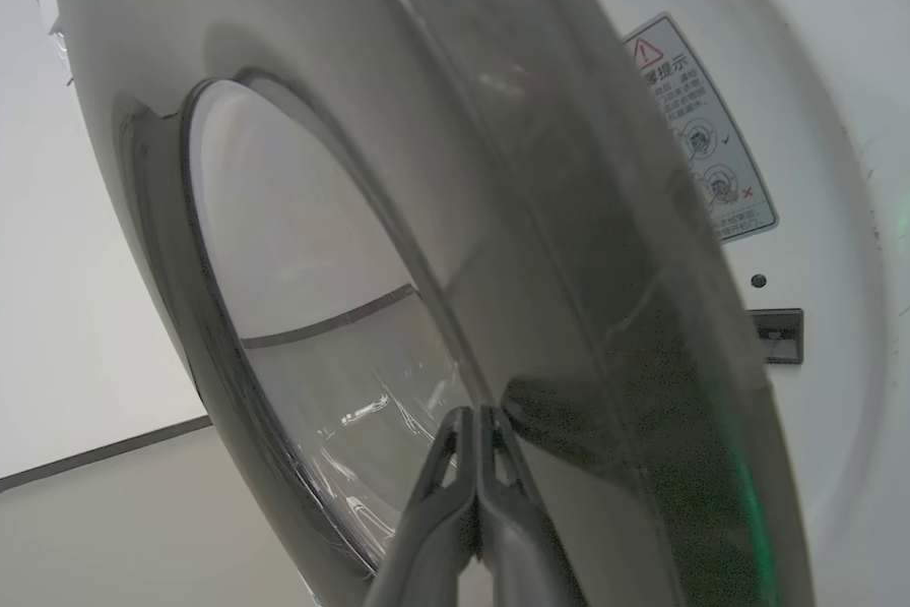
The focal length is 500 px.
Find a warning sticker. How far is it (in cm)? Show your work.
Pixel: (701, 125)
Edges: (650, 23), (753, 233)
Apparent size = √((753 − 650)² + (233 − 23)²) = 234 px
Actual size ≈ 8.0 cm
Depth = focal length × actual size / apparent size = 500 × 8.0 / 234 = 17.1 cm
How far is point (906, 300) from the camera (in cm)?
14.5
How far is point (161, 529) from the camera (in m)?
1.044
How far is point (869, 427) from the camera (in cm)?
17.1
